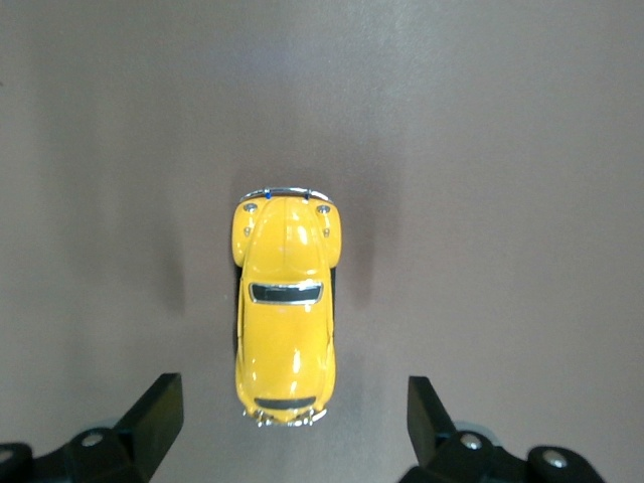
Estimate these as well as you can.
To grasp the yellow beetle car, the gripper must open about 39 millimetres.
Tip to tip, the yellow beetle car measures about 104 millimetres.
